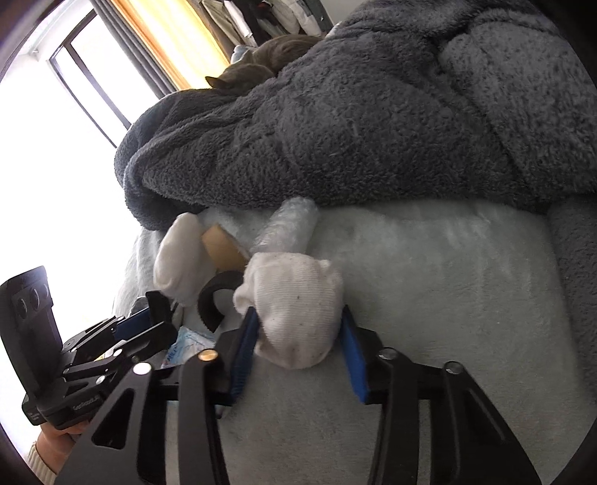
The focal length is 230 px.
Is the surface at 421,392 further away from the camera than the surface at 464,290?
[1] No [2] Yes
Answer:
1
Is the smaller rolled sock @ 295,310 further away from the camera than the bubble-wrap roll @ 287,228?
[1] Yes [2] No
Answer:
2
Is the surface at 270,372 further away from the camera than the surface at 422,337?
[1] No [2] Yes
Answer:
2
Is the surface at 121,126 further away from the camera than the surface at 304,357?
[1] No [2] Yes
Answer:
2
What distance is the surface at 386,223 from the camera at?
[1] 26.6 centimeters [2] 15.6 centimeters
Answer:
2
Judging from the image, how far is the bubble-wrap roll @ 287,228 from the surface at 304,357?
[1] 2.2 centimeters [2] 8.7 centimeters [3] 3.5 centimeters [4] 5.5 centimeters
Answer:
2
